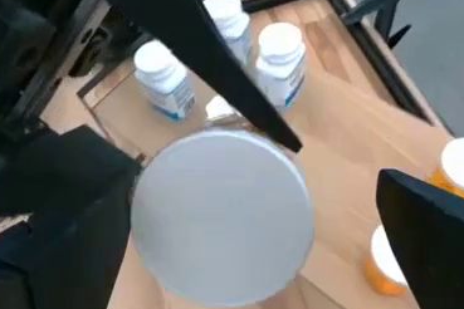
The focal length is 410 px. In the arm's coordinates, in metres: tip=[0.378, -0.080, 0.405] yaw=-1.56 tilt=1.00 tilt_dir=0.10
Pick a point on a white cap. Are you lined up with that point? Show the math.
White cap: at (218, 215)
Where the gripper would land if lowered vertically: (261, 183)
Gap right in the image ≈ -0.011 m
Gap up in the image ≈ -0.010 m
Image right, in the arm's axes = (cos(yaw), sin(yaw)) = (cos(-1.56), sin(-1.56)) = (0.011, -1.000)
Image up, in the arm's axes = (-sin(yaw), cos(yaw)) = (1.000, 0.011)
Move = gap right × image right + gap up × image up = -0.011 × (0.011, -1.000) + (-0.010) × (1.000, 0.011) = (-0.010, 0.011) m
Target = tip + move = (0.378, -0.080) + (-0.010, 0.011) = (0.368, -0.069) m
Distance to move = √((-0.010)² + 0.011²) = 0.015 m
Lined up (within 0.02 m)? 0.015 < 0.02, so yes
